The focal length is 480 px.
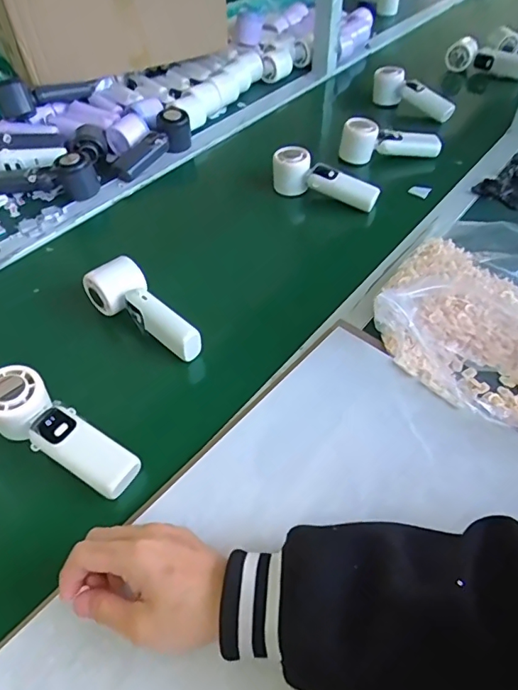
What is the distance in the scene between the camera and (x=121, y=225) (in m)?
0.92

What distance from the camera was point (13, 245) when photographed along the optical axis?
674 mm

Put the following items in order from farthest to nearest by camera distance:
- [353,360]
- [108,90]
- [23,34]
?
[108,90], [23,34], [353,360]

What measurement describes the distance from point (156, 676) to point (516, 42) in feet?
4.62

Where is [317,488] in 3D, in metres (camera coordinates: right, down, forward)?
(0.052, 0.127, 0.428)

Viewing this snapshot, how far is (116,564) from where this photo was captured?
329 mm

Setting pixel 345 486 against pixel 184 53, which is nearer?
pixel 345 486

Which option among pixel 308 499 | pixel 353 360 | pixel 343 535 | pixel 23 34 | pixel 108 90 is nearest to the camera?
pixel 343 535

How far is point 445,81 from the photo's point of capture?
1140mm

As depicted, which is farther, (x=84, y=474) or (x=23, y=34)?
(x=23, y=34)

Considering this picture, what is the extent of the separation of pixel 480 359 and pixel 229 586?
0.36m

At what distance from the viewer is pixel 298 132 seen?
1083 millimetres

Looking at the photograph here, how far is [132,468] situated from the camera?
1.459ft

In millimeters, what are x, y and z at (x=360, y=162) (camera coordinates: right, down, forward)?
(170, -305, 807)

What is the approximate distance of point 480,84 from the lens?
1.07 metres

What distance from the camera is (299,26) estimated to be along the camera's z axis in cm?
110.4

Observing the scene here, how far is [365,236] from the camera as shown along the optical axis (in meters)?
0.75

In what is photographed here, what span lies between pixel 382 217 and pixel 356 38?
635 mm

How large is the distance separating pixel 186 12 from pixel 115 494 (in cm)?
93.0

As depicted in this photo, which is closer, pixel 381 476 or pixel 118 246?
pixel 381 476

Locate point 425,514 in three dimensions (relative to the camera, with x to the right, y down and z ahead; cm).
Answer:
(14.6, 14.9, 42.4)

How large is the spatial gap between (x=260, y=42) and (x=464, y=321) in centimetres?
84.5

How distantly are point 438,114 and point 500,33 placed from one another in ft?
1.43
